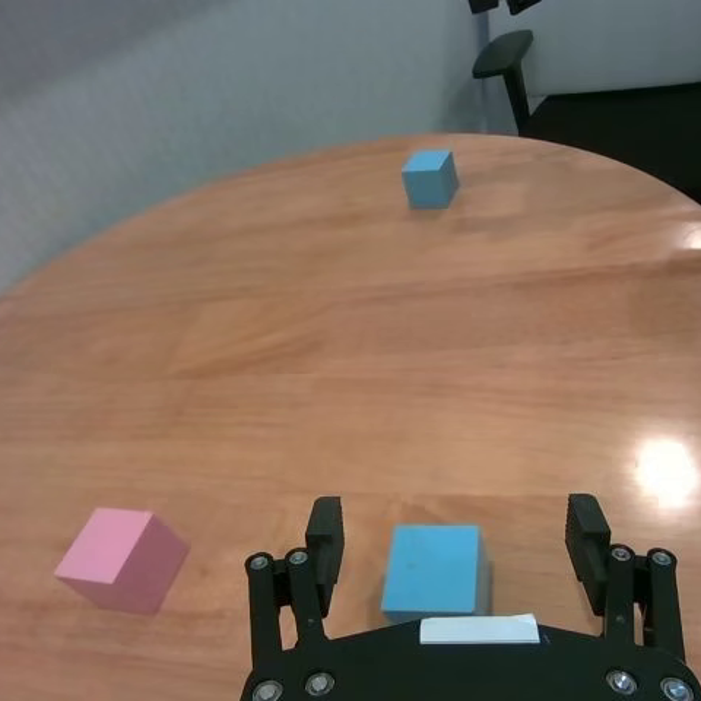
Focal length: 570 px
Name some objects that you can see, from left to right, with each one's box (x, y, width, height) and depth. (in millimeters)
1. pink cube: [54, 508, 134, 105]; 218 mm
2. blue cube: [381, 526, 110, 98]; 183 mm
3. blue cube: [402, 150, 57, 59]; 405 mm

